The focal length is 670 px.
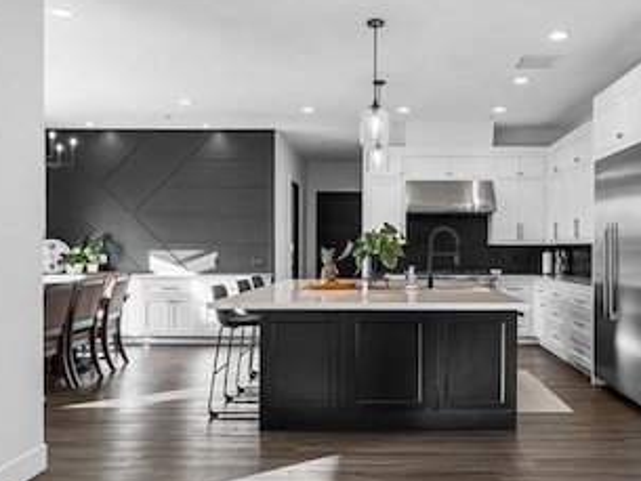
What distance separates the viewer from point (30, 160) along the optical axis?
3.62 m

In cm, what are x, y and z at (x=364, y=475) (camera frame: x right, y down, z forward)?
(24, 124, 351)

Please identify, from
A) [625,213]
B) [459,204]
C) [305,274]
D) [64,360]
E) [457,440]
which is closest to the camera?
[457,440]

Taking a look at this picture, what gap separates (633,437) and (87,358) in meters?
5.51

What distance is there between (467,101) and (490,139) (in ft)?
4.18

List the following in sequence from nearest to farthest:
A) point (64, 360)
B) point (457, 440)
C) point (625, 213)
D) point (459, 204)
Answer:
point (457, 440)
point (625, 213)
point (64, 360)
point (459, 204)

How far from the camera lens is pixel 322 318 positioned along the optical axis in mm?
4436

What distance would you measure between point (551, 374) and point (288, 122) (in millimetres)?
4416

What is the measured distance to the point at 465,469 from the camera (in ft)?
11.7

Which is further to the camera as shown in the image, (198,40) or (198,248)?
(198,248)

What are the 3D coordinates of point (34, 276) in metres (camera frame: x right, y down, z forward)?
(-1.47, 0.19, 3.66)

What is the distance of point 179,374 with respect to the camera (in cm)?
660

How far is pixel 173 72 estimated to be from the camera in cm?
629

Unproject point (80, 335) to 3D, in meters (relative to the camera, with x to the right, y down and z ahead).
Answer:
(-2.20, 0.88, 6.48)

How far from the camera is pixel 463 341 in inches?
172

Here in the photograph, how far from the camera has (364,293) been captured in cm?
499

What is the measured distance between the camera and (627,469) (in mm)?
3461

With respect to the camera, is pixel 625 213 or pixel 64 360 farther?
pixel 64 360

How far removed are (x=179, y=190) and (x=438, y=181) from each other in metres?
3.39

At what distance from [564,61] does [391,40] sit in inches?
61.9

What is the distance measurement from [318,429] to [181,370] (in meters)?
2.75

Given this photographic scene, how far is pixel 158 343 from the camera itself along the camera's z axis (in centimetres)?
883

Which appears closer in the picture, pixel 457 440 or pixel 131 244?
pixel 457 440
